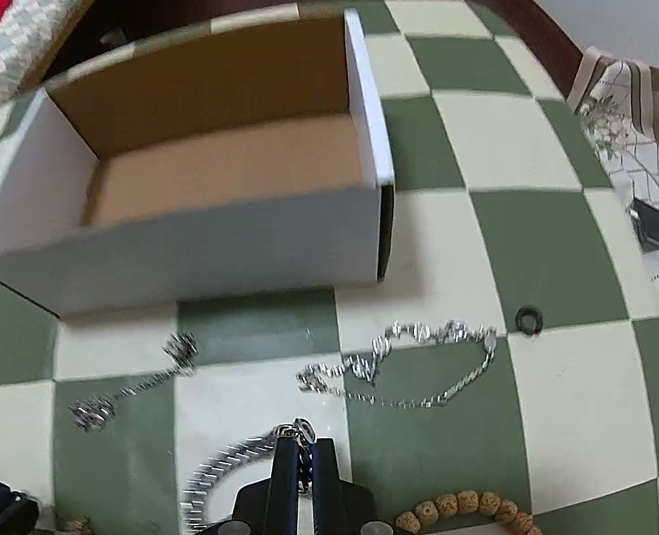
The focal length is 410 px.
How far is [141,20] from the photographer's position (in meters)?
1.27

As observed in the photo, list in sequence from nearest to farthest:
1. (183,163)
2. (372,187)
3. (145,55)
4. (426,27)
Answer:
(372,187) < (145,55) < (183,163) < (426,27)

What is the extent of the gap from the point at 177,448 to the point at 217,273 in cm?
8.0

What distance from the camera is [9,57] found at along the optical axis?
0.43m

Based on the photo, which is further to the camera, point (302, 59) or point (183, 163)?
point (183, 163)

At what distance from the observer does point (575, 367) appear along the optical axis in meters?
0.16

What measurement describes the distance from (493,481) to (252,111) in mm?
233

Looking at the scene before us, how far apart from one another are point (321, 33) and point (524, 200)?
0.14m

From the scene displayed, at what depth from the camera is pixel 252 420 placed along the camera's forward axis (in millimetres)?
164

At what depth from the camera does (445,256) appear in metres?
0.19

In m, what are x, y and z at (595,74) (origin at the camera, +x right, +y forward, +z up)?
(0.414, 0.498, 0.326)

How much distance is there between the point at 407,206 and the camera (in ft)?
0.68

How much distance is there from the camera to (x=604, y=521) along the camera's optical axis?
0.13 metres

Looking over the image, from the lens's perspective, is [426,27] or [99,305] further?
[426,27]

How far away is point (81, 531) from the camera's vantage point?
0.462 ft

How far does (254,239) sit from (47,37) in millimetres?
716

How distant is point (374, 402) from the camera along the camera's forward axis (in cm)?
16.4

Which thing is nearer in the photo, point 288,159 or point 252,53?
point 252,53

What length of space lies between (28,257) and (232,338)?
100 mm

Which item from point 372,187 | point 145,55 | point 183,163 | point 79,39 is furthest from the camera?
point 79,39

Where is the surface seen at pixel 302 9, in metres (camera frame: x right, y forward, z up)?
(-0.019, 0.316, 0.233)

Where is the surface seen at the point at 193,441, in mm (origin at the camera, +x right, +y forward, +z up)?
(-60, 161, -75)

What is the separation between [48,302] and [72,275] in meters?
0.04
